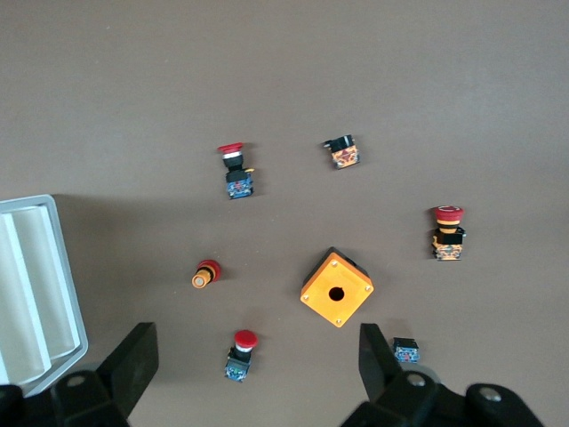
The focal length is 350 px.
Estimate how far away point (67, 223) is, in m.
0.57
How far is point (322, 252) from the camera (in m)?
0.54
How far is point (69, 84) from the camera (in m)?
0.52
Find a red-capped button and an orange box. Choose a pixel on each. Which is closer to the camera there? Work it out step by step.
Red-capped button: pixel (245, 338), depth: about 55.6 cm
Orange box: pixel (339, 285), depth: about 47.7 cm
Depths: 47.7 < 55.6
Answer: orange box
